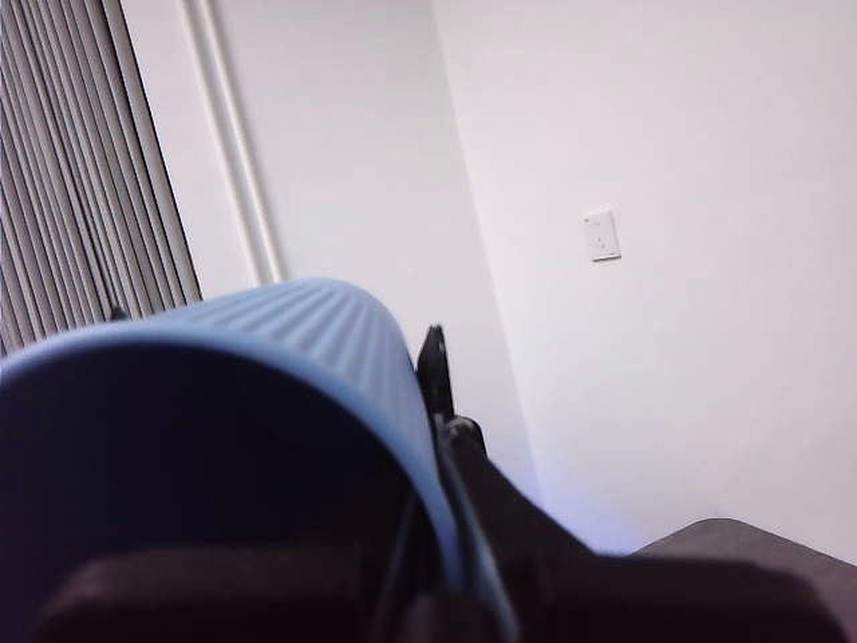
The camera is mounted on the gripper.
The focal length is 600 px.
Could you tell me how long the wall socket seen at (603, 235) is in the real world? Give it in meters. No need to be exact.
0.09
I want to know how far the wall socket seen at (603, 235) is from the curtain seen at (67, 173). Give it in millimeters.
1144
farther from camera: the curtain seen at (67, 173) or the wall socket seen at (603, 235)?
curtain
